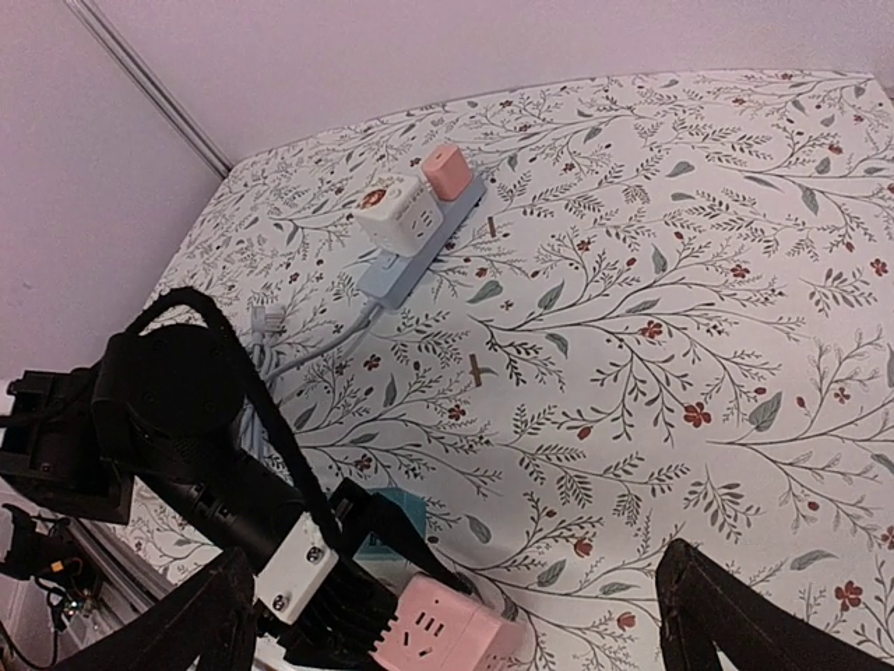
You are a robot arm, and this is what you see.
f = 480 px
Operator: Does the ray from the fingers go within 2 centimeters of the strip at pixel x=419, y=249?
A) Yes B) No
Robot: B
Operator: Along the gripper's pointing direction, how far is the fingertip plane from the strip at pixel x=419, y=249?
A) 37 centimeters B) 72 centimeters C) 139 centimeters D) 19 centimeters
Robot: A
Operator: How far do you have to raise or lower the gripper, in its own frame, to point straight at the pink cube at pixel x=444, y=632?
A) 15 centimeters down B) 15 centimeters up
Robot: A
Operator: Still short of the pink cube at pixel x=444, y=632 after the jaws advance 3.2 centimeters straight ahead?
A) Yes B) No
Robot: A
